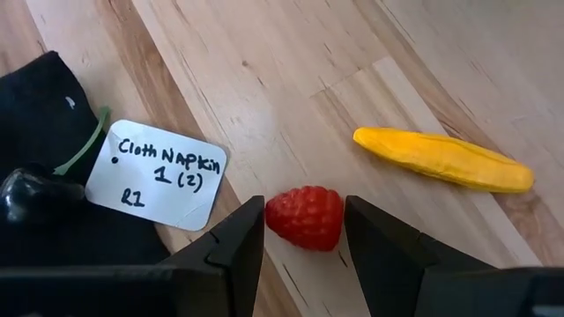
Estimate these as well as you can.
**Question:** How big is the sideways gap from the hand to the white label at (x=159, y=176), and which way (inches)?
**Answer:** 2.4 left

**Question:** Along the line the hand is pointing, how far ahead of the fingertips does the white label at (x=159, y=176) lie (inches)?
**Answer:** 0.3

**Question:** I need the distance from the fingertips to the red berry at (x=303, y=218). In inches, please.
**Answer:** 0.5

